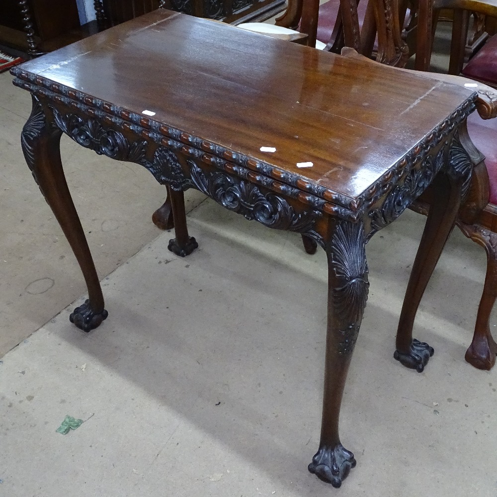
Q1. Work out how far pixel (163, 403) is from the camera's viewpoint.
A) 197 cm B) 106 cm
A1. A)

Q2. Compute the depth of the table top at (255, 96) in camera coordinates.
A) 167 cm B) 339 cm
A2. A)

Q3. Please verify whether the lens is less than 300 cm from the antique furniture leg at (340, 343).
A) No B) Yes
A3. B)

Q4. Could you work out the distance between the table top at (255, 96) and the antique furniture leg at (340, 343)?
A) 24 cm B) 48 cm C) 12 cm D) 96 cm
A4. B)

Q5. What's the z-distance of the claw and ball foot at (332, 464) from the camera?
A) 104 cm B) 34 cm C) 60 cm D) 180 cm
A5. D)

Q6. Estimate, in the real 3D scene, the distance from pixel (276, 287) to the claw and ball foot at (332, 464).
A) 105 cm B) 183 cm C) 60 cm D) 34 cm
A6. C)

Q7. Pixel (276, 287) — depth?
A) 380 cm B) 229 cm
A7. B)

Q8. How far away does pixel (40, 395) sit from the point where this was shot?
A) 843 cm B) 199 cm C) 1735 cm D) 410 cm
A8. B)

